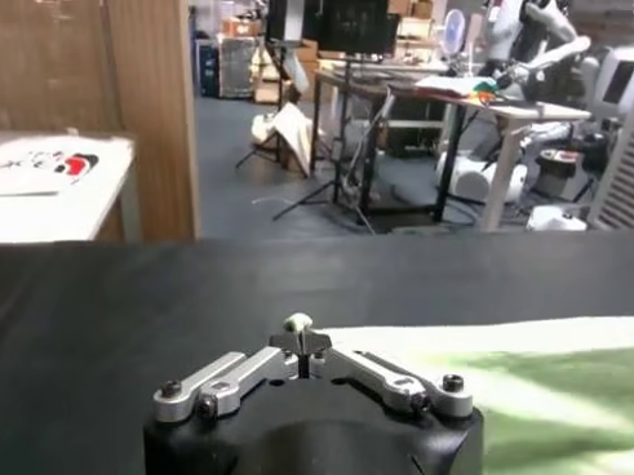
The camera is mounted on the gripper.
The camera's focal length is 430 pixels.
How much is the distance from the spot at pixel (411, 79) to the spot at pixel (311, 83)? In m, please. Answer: 1.4
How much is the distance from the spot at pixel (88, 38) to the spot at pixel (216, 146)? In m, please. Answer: 2.7
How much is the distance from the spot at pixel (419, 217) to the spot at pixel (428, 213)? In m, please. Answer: 0.1
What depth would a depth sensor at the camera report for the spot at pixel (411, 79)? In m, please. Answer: 2.5
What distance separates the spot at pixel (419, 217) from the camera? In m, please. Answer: 2.6
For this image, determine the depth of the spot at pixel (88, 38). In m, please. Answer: 1.1
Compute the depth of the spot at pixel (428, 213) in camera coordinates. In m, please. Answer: 2.7
